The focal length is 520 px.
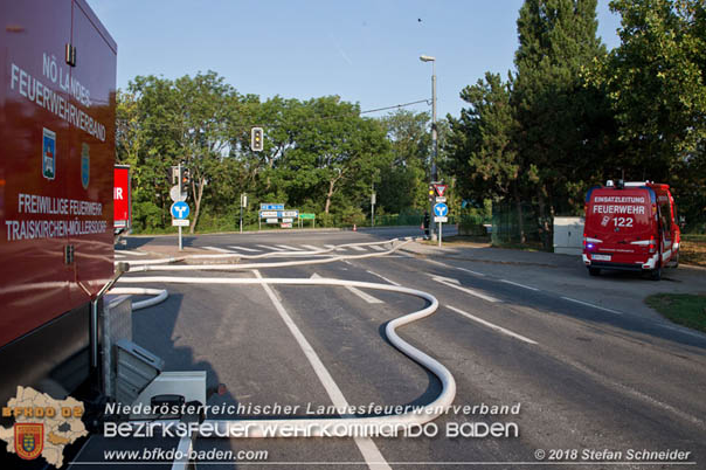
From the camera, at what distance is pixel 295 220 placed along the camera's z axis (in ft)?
177

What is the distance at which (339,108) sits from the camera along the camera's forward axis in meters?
57.9

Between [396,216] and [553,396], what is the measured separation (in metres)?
59.8

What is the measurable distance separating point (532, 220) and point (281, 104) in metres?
36.1

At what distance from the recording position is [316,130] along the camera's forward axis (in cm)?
5622

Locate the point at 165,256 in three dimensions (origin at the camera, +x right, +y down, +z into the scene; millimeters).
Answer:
(-6824, 784, 18818)

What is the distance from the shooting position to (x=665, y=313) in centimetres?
1041

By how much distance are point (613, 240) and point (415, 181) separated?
187ft

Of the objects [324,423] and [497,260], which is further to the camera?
[497,260]

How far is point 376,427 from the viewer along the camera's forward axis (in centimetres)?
424

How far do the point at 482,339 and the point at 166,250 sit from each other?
17123 millimetres

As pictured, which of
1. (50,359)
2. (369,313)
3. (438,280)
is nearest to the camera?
(50,359)

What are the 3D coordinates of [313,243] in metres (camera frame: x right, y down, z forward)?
(-2.30, 0.51, 30.39)

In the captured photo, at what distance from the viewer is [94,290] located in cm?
372

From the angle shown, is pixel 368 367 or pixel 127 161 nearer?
pixel 368 367

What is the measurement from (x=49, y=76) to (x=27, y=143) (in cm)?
56

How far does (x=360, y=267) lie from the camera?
17743mm

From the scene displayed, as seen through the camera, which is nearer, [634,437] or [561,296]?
[634,437]

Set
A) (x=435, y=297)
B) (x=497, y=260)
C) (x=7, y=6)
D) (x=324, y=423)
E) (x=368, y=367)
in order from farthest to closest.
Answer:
(x=497, y=260), (x=435, y=297), (x=368, y=367), (x=324, y=423), (x=7, y=6)

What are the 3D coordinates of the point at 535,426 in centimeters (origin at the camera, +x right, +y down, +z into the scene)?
(158, 165, 450)

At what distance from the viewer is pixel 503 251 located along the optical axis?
24554 millimetres

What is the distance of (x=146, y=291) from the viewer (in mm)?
10673

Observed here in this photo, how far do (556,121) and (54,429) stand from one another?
24852 millimetres
